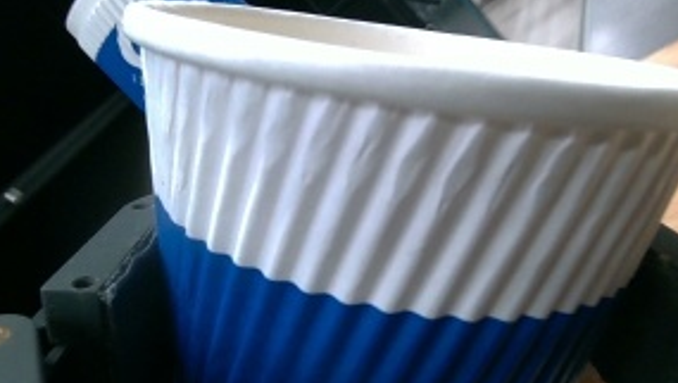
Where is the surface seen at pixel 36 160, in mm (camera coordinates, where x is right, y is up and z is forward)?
(-662, 68, 1115)

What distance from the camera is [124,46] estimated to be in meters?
0.198

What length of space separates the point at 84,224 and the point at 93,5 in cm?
107.3

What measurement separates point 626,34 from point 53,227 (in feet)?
6.144

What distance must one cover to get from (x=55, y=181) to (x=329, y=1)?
0.809 metres

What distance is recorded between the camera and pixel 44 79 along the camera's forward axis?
1.180 m

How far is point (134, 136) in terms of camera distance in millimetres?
1276

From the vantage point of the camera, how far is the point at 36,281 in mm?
1059

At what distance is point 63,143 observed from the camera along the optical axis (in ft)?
3.770

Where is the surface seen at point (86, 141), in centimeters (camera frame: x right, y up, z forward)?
(-58.2, 11.5, 117.8)

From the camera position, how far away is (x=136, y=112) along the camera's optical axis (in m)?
1.298

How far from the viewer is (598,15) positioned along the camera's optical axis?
6.795ft

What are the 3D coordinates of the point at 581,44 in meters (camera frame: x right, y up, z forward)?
(0.933, 0.568, 1.999)

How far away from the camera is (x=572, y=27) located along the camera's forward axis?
2.170 m

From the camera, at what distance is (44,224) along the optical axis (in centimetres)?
108.6
